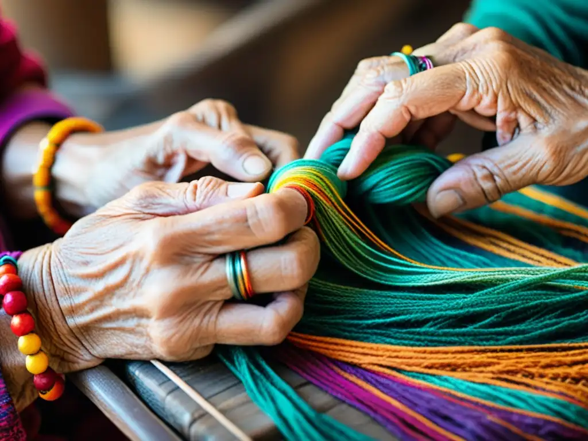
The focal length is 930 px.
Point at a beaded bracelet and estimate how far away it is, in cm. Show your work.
Location: (47, 165)
Edge pixels: (45, 222), (67, 119)
Apparent size = sqrt((67 - 45)^2 + (222 - 119)^2) = 105 px
True size ≈ 5.8 cm
Distance from the camera = focal length * true size / apparent size = 930 * 5.8 / 105 = 51.4 cm
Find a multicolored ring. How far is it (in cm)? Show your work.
Location: (239, 275)
Edge pixels: (234, 251), (243, 300)
Apparent size = sqrt((243 - 234)^2 + (300 - 251)^2) = 50 px
True size ≈ 1.9 cm
Distance from the camera = focal length * true size / apparent size = 930 * 1.9 / 50 = 35.3 cm
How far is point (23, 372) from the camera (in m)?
0.39
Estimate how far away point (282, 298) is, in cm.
36.3
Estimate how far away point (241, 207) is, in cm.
35.1
